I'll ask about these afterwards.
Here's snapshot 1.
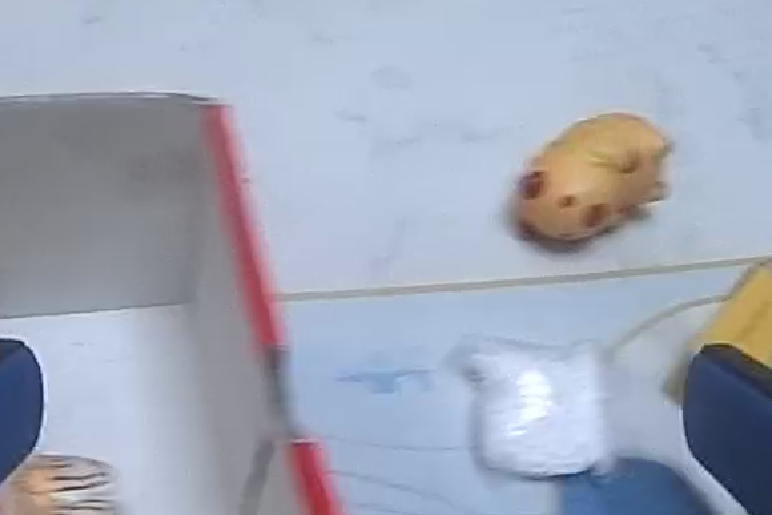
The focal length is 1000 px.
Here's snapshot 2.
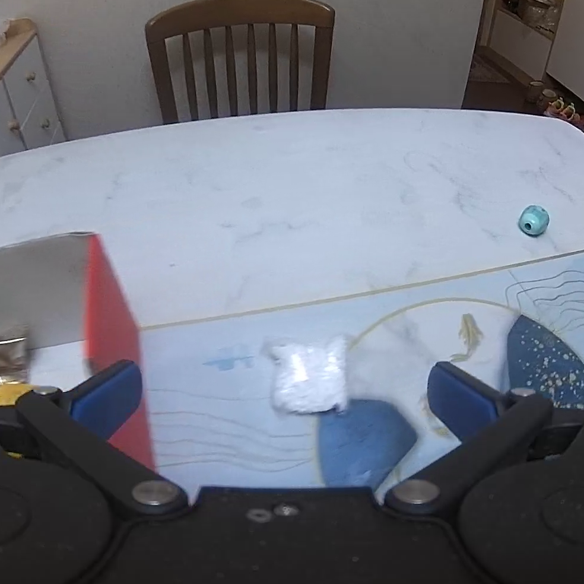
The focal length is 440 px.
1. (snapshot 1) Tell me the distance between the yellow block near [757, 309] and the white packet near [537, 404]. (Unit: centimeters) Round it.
11
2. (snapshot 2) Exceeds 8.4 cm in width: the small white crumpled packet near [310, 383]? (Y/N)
N.
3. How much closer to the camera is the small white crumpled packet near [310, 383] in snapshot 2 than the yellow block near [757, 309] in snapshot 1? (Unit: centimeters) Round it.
11
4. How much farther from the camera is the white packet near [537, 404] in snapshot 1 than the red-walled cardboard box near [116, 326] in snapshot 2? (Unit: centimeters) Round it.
10
